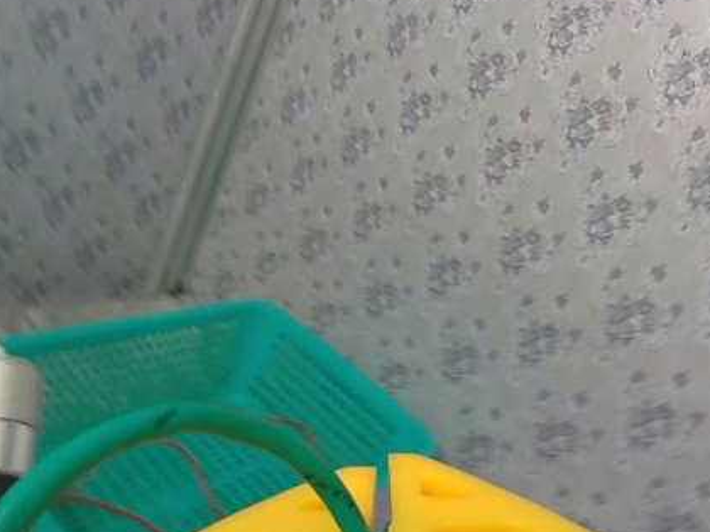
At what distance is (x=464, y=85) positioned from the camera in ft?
2.12

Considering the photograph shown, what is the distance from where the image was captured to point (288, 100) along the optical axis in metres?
0.80

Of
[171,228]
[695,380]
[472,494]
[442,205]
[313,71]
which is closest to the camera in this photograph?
[472,494]

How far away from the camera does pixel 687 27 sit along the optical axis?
1.679ft

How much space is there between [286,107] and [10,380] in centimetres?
71.6

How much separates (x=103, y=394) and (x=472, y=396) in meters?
0.34

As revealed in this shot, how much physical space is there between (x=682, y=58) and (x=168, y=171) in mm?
606

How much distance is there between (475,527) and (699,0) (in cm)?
55.8

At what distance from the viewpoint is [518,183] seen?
0.61m

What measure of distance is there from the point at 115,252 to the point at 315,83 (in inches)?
13.48

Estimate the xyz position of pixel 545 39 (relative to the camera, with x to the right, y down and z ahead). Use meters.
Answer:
(0.173, -0.206, 0.588)

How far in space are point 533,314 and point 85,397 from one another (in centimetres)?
40.5

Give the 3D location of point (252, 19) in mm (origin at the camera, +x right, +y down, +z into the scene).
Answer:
(-124, -301, 798)

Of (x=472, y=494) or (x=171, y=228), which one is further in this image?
(x=171, y=228)

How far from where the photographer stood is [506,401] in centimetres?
62.4

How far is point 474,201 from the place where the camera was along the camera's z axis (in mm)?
641

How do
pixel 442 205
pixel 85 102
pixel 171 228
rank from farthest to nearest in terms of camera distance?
1. pixel 171 228
2. pixel 85 102
3. pixel 442 205

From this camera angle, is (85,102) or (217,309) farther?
(85,102)

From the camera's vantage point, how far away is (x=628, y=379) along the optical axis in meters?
0.55

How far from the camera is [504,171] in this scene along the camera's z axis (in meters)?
0.62

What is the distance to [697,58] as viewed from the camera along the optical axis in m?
0.51

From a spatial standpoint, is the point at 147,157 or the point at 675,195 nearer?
the point at 675,195

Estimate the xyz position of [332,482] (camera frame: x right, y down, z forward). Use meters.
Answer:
(-0.002, 0.024, 0.074)
